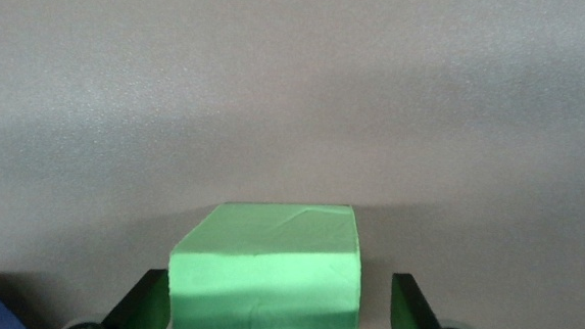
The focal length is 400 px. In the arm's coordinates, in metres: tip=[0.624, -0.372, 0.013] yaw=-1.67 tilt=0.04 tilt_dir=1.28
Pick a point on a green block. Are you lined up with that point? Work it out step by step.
Green block: at (266, 247)
Going straight down, the gripper lands at: (280, 294)
Offset right in the picture ~ 0.000 m
Offset up in the picture ~ 0.032 m
Picture right, in the arm's axes = (cos(yaw), sin(yaw)) = (cos(-1.67), sin(-1.67)) = (-0.099, -0.995)
Picture up, in the arm's axes = (-sin(yaw), cos(yaw)) = (0.995, -0.099)
Move = offset right * picture right + offset up * picture up = 0.000 * (-0.099, -0.995) + 0.032 * (0.995, -0.099) = (0.032, -0.003) m
Goal = tip + move = (0.624, -0.372) + (0.032, -0.003) = (0.656, -0.375) m
Distance to move = sqrt(0.032**2 + (-0.003)**2) = 0.032 m
Lined up (within 0.02 m)? 0.032 >= 0.02, so no
